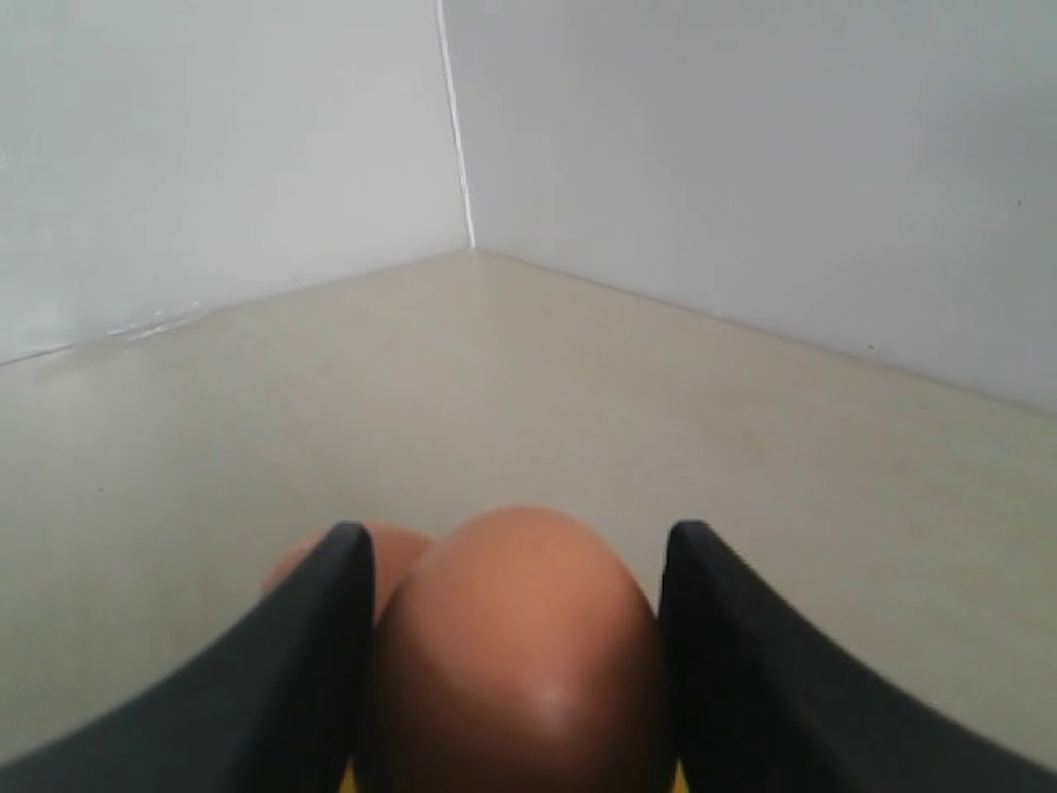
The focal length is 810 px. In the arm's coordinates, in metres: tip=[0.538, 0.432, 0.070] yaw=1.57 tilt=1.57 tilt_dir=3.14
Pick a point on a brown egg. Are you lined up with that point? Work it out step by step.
Brown egg: at (521, 645)
Where the gripper would land if lowered vertically: below the picture
Error right in the picture ≈ 0.001 m
Error up in the picture ≈ -0.026 m (measured parallel to the ground, though from here the point appears above the landing spot)
Picture right, in the arm's axes = (cos(yaw), sin(yaw)) = (cos(1.57), sin(1.57)) = (0.001, 1.000)
Picture up, in the arm's axes = (-sin(yaw), cos(yaw)) = (-1.000, 0.001)
Move = error right × picture right + error up × picture up = 0.001 × (0.001, 1.000) + (-0.026) × (-1.000, 0.001) = (0.026, 0.001) m
Target = tip + move = (0.538, 0.432) + (0.026, 0.001) = (0.564, 0.433) m
Length of the move = √(0.026² + 0.001²) = 0.026 m
Lined up (within 0.02 m)? 0.026 ≥ 0.02, so no
